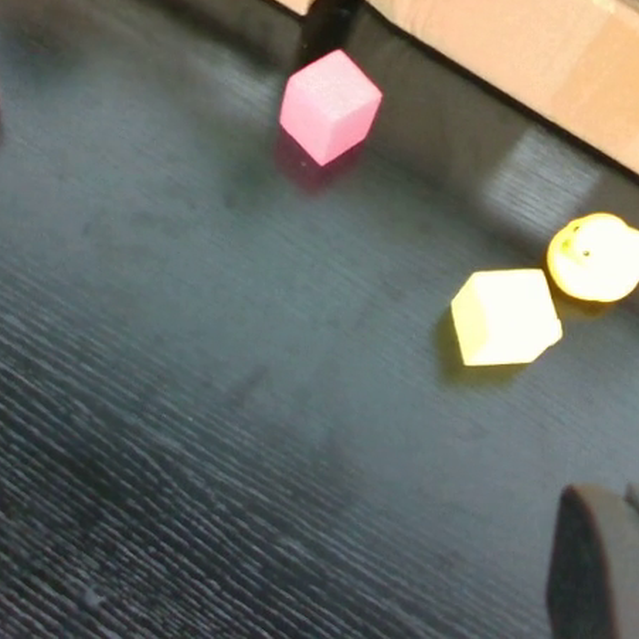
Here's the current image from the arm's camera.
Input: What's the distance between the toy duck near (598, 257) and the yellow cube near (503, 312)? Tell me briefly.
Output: 6.9 centimetres or so.
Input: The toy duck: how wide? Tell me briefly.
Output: I'd put it at 4.8 centimetres.
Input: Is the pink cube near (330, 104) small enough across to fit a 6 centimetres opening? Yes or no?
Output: yes
